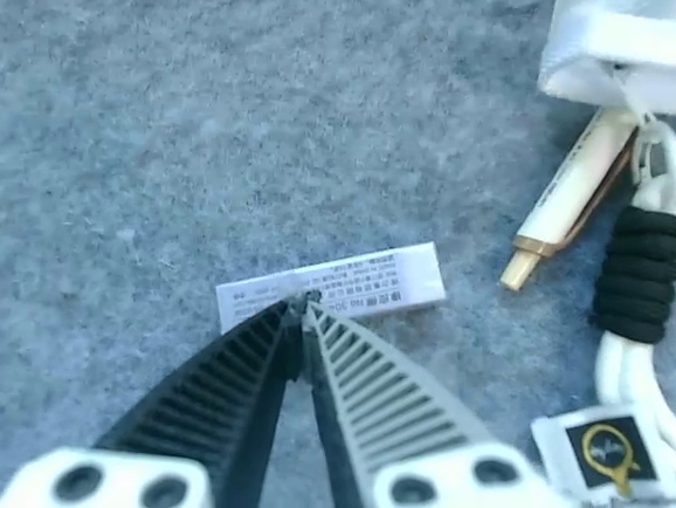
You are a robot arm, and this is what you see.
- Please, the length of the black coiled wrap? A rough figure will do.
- 3 centimetres.
